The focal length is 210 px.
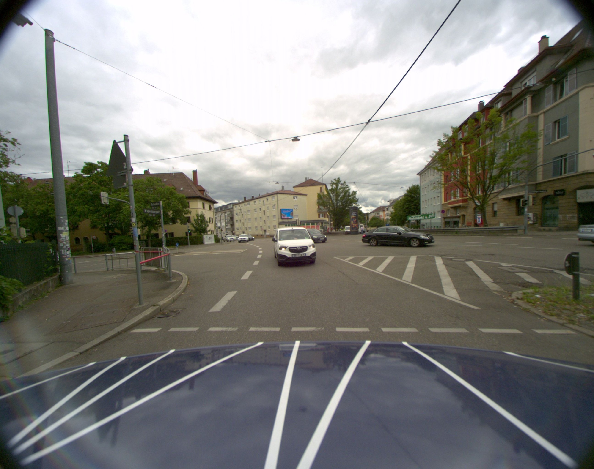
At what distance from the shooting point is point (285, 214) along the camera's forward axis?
195 ft

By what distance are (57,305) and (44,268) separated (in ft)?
8.42

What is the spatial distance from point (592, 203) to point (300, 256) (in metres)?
25.0

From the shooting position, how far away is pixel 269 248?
20.7 m

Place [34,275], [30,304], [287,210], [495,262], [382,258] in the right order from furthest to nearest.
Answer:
[287,210] > [382,258] > [495,262] > [34,275] > [30,304]

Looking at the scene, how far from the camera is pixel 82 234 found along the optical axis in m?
39.8

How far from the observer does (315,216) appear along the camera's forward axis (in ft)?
213

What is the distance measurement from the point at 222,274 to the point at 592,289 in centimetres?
1052

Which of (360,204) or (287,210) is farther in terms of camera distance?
(287,210)

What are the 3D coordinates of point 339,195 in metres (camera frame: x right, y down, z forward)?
(7.64, -7.67, 38.47)

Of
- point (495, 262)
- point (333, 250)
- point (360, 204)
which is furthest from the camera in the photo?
point (360, 204)

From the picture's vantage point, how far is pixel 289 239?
37.9 feet

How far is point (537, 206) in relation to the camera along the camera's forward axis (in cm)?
2059

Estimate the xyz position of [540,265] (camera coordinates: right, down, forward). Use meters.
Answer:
(8.86, 1.03, 7.63)

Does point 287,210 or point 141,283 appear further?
point 287,210

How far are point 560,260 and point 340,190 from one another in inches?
1317

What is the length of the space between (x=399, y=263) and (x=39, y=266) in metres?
12.9

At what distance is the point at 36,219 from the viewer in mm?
30829

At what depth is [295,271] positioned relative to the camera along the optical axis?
8.98m

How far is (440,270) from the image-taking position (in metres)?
7.68

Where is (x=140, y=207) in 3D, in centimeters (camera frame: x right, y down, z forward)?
(-2210, -414, 2930)

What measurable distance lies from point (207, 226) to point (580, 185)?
44.9m

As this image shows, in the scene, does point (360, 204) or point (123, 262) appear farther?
point (360, 204)
